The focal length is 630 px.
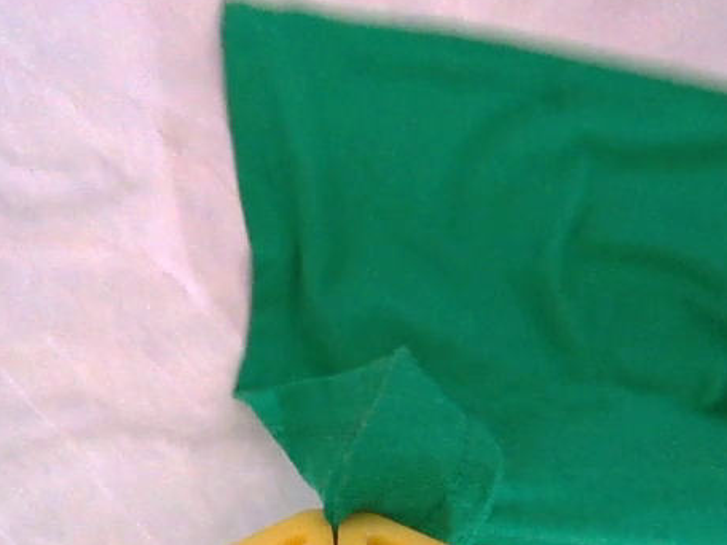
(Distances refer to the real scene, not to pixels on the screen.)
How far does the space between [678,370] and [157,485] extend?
9.66 inches

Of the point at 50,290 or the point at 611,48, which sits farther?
the point at 611,48

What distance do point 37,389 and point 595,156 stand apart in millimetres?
299

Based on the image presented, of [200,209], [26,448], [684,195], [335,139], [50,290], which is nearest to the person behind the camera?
[26,448]

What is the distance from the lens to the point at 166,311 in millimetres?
272

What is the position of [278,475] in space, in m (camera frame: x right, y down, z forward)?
(-0.035, 0.084, 0.253)

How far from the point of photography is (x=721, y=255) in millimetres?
339

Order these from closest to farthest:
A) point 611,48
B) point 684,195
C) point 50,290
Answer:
1. point 50,290
2. point 684,195
3. point 611,48

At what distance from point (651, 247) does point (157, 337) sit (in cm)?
25.0

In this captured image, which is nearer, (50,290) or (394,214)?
(50,290)

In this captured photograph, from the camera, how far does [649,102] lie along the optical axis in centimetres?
37.3

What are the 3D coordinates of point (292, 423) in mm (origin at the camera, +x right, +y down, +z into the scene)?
(-30, 63, 257)

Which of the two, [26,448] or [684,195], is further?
[684,195]

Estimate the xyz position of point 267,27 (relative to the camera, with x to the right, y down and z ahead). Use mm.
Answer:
(-52, -132, 344)

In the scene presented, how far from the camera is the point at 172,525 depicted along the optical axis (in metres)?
0.237

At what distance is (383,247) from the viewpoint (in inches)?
11.94

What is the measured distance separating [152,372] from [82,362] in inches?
1.16

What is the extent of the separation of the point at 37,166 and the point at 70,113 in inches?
1.29

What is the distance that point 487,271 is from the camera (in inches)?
12.07

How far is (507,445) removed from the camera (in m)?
0.266

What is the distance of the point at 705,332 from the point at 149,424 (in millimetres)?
269

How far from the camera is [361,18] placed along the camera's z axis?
1.186 ft

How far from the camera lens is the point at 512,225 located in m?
0.322
